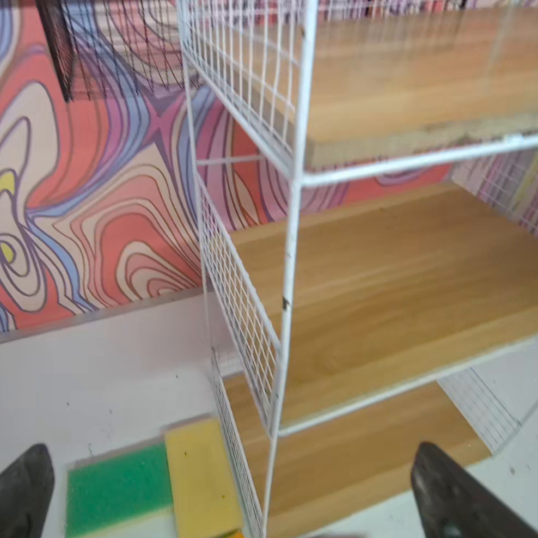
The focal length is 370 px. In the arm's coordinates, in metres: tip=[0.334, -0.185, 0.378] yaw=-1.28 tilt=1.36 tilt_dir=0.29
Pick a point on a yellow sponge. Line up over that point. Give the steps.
Yellow sponge: pixel (207, 513)
Spot straight below the gripper: below the image
Gap right in the image ≈ -0.020 m
Gap up in the image ≈ 0.106 m
Image right, in the arm's axes = (cos(yaw), sin(yaw)) = (cos(-1.28), sin(-1.28)) = (0.287, -0.958)
Image up, in the arm's axes = (-sin(yaw), cos(yaw)) = (0.958, 0.287)
Move = gap right × image right + gap up × image up = -0.020 × (0.287, -0.958) + 0.106 × (0.958, 0.287) = (0.096, 0.050) m
Goal = tip + move = (0.334, -0.185) + (0.096, 0.050) = (0.430, -0.135) m
Distance to move = √(0.096² + 0.050²) = 0.108 m
Lined up before moving (within 0.02 m)? 0.108 ≥ 0.02, so no
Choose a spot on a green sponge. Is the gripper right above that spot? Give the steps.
Green sponge: pixel (120, 488)
Spot straight below the gripper: below the image
Gap right in the image ≈ -0.120 m
Gap up in the image ≈ 0.131 m
Image right, in the arm's axes = (cos(yaw), sin(yaw)) = (cos(-1.28), sin(-1.28)) = (0.287, -0.958)
Image up, in the arm's axes = (-sin(yaw), cos(yaw)) = (0.958, 0.287)
Move = gap right × image right + gap up × image up = -0.120 × (0.287, -0.958) + 0.131 × (0.958, 0.287) = (0.091, 0.153) m
Goal = tip + move = (0.334, -0.185) + (0.091, 0.153) = (0.425, -0.032) m
Distance to move = √(0.091² + 0.153²) = 0.178 m
Lined up (within 0.02 m)? 0.178 ≥ 0.02, so no
